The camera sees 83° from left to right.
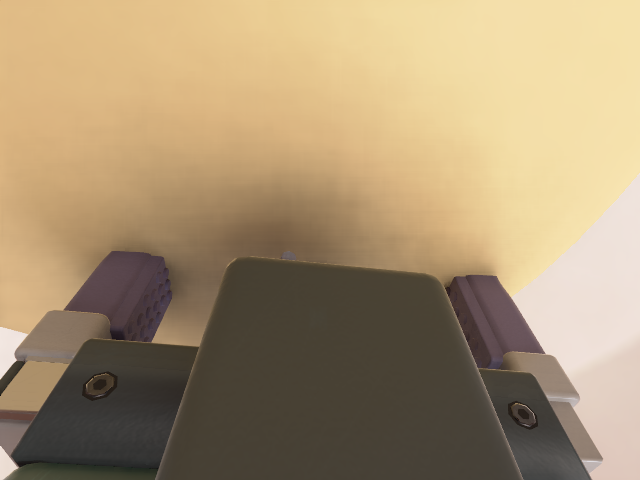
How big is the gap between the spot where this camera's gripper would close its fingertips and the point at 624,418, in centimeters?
19.2

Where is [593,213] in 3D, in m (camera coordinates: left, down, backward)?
(-0.075, -0.007, -0.100)

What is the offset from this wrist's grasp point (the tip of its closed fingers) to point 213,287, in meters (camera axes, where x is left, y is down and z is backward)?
(0.028, 0.041, 0.062)

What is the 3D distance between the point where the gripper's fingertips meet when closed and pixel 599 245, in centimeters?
14.2

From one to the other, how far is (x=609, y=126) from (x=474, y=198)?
3.2cm

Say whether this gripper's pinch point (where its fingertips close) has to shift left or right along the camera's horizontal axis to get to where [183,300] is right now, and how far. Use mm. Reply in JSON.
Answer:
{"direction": "left", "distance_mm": 38}

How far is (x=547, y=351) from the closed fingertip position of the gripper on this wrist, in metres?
0.156

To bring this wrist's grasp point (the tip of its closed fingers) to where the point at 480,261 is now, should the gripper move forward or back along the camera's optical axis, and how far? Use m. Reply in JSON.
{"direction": "back", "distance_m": 0.063}

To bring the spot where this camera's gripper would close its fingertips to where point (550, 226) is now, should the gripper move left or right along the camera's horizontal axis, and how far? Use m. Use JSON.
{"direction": "right", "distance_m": 0.065}

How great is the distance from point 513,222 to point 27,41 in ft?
0.371

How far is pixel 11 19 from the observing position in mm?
65

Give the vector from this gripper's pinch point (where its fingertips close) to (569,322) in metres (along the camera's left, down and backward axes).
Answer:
(-0.132, 0.071, -0.024)

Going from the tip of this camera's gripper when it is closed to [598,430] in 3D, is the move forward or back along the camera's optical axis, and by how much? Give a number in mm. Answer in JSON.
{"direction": "forward", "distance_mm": 19}

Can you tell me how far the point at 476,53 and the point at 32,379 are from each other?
0.329 ft

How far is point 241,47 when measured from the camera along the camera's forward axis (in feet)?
0.222

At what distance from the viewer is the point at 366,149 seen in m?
0.080

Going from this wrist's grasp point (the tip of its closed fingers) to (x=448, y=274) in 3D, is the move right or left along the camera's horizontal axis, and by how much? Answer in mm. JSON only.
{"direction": "right", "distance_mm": 39}

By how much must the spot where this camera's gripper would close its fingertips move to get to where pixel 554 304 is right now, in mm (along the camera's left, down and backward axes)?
(-126, 62, -26)

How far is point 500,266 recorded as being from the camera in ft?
0.347

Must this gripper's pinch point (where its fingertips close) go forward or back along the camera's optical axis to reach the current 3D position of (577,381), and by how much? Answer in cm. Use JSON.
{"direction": "forward", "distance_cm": 2.5}
